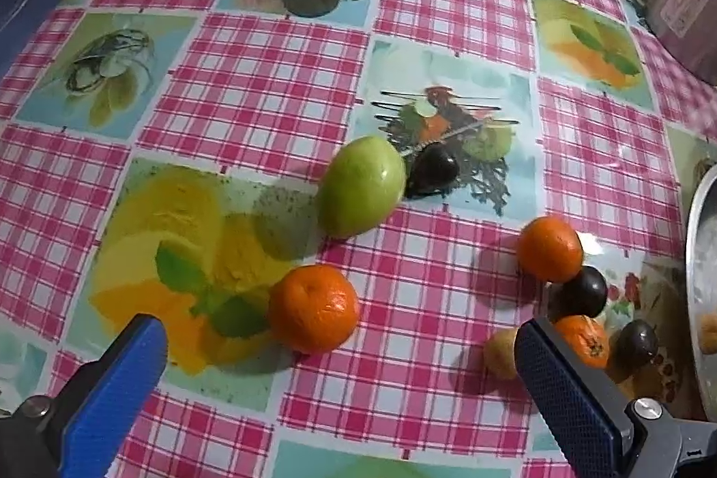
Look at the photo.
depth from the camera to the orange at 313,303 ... 7 inches
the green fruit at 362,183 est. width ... 2 inches
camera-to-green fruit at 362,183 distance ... 8 inches
